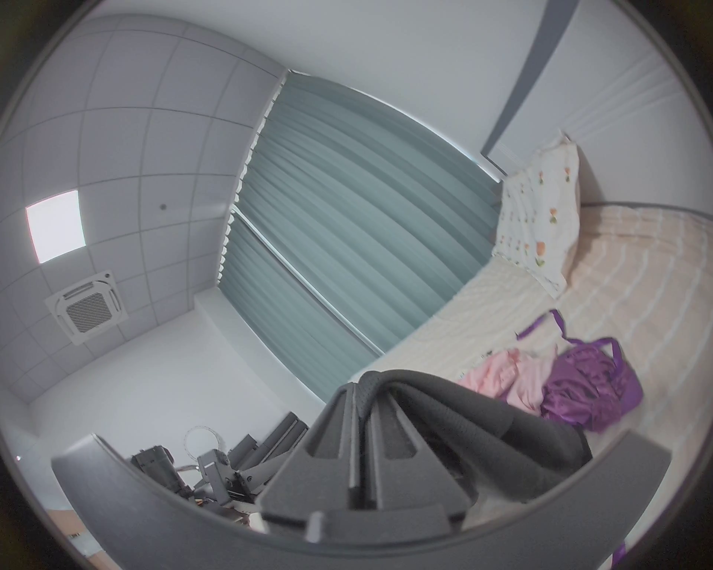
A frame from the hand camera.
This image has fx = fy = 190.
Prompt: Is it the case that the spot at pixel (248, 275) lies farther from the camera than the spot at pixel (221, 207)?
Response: yes

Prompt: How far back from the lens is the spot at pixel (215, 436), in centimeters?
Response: 175

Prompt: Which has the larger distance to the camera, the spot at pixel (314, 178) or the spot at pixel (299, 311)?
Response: spot at pixel (299, 311)

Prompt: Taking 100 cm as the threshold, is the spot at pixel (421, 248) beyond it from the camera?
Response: yes

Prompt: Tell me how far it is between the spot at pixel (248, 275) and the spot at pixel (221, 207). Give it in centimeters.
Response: 99

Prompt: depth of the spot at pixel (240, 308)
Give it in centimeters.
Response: 286

